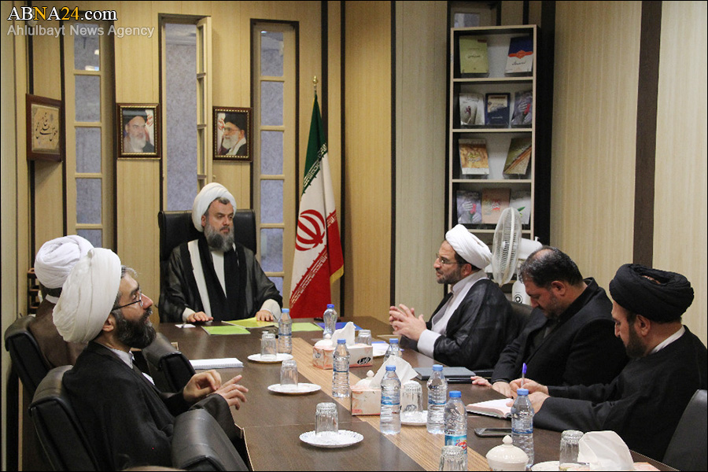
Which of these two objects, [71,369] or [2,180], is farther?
[2,180]

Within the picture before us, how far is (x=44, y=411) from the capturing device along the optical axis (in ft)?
6.51

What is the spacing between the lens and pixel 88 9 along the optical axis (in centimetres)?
610

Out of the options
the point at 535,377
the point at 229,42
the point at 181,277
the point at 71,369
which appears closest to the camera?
the point at 71,369

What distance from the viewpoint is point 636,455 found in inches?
86.0

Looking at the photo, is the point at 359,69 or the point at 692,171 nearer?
the point at 692,171

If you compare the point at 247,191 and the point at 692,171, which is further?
the point at 247,191

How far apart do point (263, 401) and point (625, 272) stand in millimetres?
1344

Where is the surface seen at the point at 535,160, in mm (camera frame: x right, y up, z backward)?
(1359, 569, -5617)

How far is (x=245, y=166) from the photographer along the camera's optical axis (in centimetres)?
638

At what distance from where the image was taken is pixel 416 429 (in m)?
2.36

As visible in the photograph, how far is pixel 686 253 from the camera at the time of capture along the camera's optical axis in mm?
4172

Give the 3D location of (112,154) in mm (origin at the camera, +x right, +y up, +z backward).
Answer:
(-1983, 670, -6164)

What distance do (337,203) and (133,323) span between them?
4.25 metres

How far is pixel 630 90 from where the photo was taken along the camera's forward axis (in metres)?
4.81

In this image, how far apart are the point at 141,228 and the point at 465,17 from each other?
3.15m

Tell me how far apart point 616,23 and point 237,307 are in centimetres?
318

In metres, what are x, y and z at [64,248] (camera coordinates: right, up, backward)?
(-1.29, -0.06, -3.33)

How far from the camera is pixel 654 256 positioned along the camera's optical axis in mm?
4484

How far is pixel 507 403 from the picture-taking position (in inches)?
102

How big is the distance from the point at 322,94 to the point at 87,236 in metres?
2.30

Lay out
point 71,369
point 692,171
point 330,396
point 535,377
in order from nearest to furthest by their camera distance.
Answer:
point 71,369 → point 330,396 → point 535,377 → point 692,171

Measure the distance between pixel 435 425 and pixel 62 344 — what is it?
1678mm
